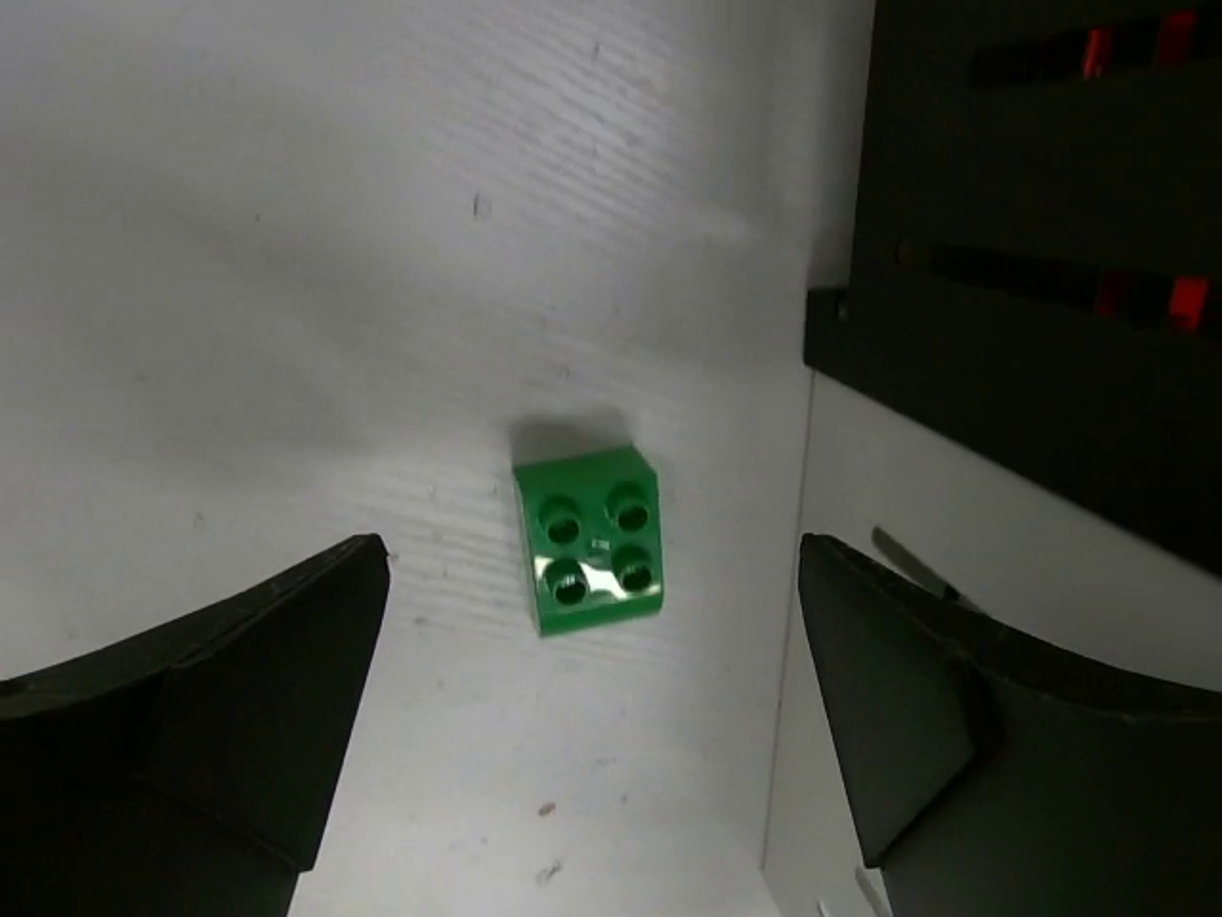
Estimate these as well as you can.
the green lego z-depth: 17.1 centimeters.
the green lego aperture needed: 3.2 centimeters.
